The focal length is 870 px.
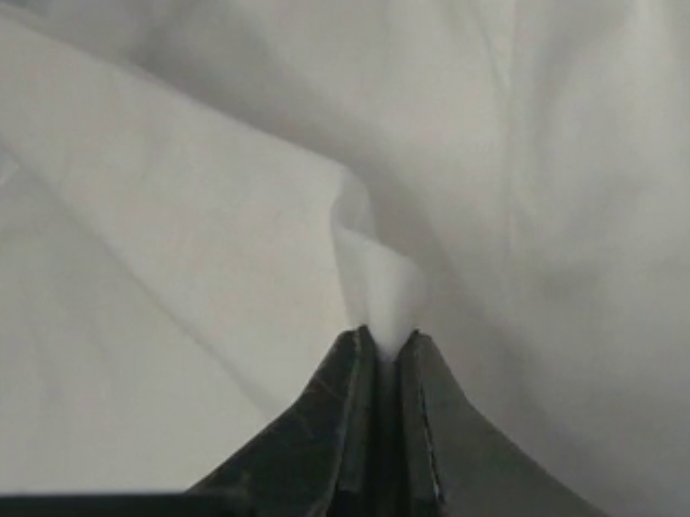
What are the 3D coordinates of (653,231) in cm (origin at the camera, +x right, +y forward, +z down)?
(5.5, 15.1, -0.5)

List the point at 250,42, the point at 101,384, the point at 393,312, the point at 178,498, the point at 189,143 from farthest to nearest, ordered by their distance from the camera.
the point at 101,384
the point at 250,42
the point at 189,143
the point at 393,312
the point at 178,498

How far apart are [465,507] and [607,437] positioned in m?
0.085

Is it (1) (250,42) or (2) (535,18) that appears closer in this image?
(2) (535,18)

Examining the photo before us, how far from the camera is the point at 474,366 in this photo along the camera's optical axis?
0.560 feet

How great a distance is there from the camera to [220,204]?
0.610ft

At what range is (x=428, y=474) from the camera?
86 millimetres

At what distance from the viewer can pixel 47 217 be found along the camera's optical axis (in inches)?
11.57

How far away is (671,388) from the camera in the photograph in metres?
0.145

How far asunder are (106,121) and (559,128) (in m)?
0.111

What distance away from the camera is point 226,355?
0.605 feet

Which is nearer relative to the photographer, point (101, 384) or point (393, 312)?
point (393, 312)

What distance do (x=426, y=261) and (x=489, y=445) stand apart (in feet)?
0.288

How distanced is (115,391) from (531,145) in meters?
0.148

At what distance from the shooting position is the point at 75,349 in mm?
272

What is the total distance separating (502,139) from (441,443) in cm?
9.3

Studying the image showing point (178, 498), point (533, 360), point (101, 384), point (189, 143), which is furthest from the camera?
point (101, 384)

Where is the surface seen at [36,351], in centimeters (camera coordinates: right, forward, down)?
(-10.1, 28.8, 3.0)

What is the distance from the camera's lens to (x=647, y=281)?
15.0cm

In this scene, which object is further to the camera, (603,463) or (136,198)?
(136,198)

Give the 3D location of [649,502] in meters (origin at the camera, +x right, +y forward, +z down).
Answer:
(0.052, 0.144, 0.042)

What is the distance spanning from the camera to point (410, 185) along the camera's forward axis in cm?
18.6
